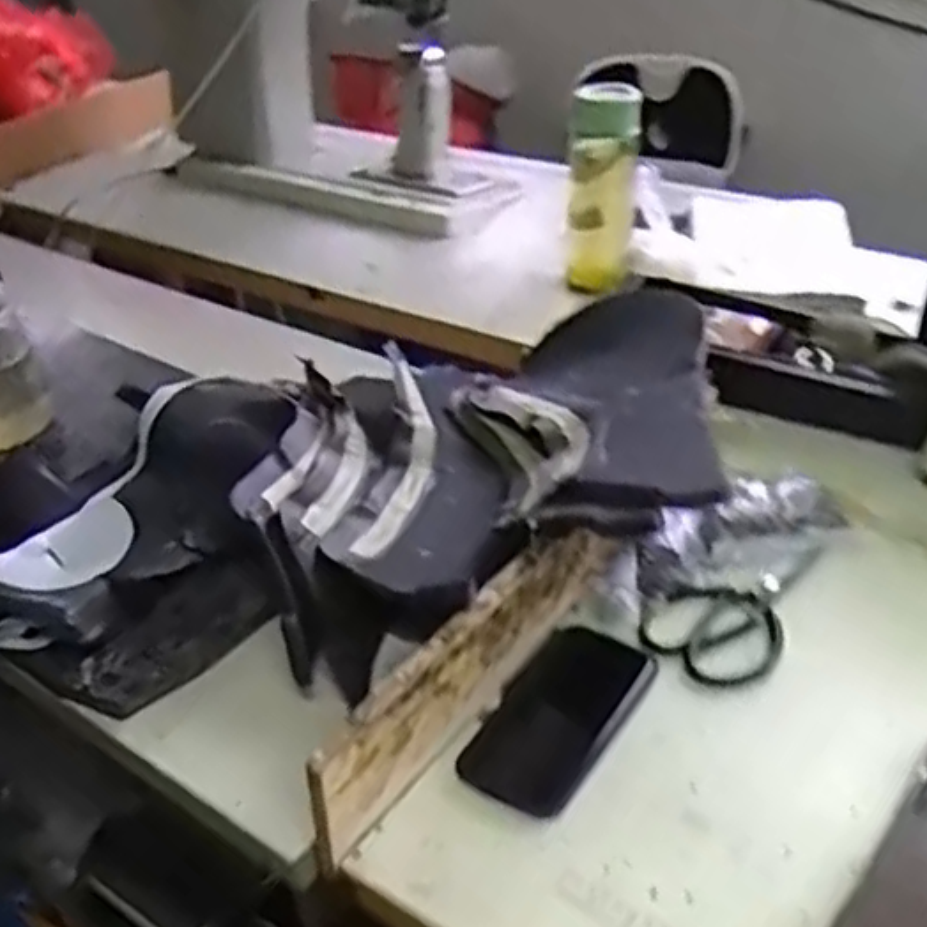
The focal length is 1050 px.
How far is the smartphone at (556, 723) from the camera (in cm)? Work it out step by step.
Opposite edges: (613, 637), (497, 801)
Physical size across the view ≈ 14.5 cm
Size in the image = √((613 - 497)² + (801 - 637)²) = 201 px
Distance from the camera = focal length × physical size / size in the image = 1050 × 14.5 / 201 = 75.7 cm
